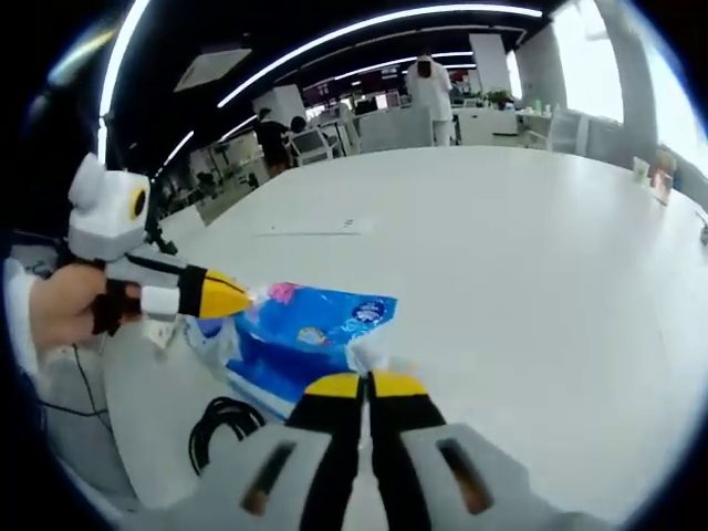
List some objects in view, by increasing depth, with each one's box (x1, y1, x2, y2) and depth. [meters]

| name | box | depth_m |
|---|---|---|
| black coiled cable | [189, 397, 266, 475] | 0.166 |
| green potted plant | [486, 90, 513, 110] | 1.949 |
| white cabinet | [454, 107, 518, 146] | 2.074 |
| white office chair | [291, 128, 336, 166] | 2.563 |

